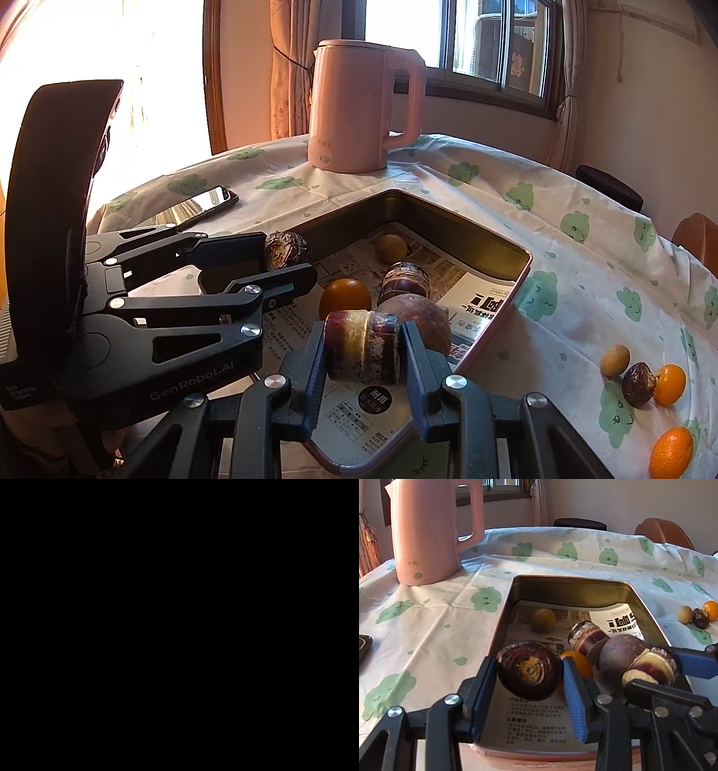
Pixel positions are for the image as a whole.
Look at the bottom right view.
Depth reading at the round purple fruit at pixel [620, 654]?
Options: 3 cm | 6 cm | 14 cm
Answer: 14 cm
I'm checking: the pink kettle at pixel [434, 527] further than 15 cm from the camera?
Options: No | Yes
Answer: Yes
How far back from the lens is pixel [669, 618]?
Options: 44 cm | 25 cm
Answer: 25 cm
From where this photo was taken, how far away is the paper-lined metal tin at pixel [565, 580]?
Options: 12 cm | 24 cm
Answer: 24 cm
